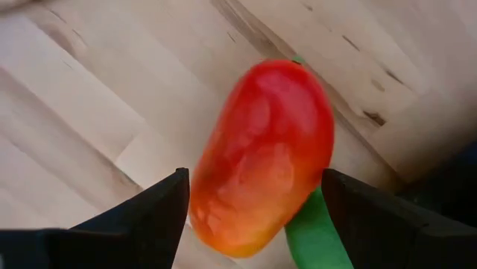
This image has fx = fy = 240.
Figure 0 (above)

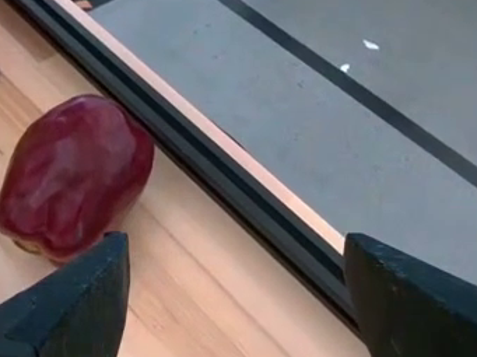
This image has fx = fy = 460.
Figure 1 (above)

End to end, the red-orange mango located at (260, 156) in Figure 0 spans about 3 inches.
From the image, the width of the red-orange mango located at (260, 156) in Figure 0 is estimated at 2 inches.
